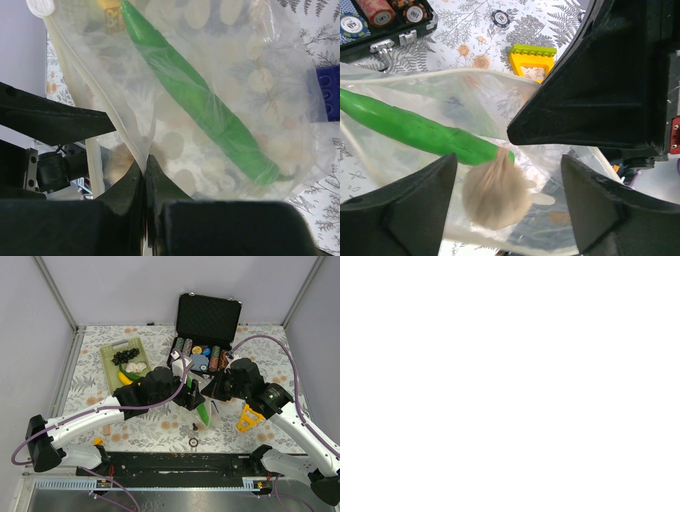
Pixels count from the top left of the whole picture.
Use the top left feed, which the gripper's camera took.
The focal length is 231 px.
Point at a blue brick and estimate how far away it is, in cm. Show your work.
Pixel: (330, 93)
Endpoints: (328, 66), (331, 121)
Size in pixels = sqrt((331 - 328)^2 + (121 - 66)^2) = 55 px
Actual size: about 6.5 cm
Depth = focal length * actual size / size in pixels = 231 * 6.5 / 55 = 27.3 cm
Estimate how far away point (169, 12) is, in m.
0.321
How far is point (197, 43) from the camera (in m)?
0.311
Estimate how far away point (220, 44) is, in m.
0.316
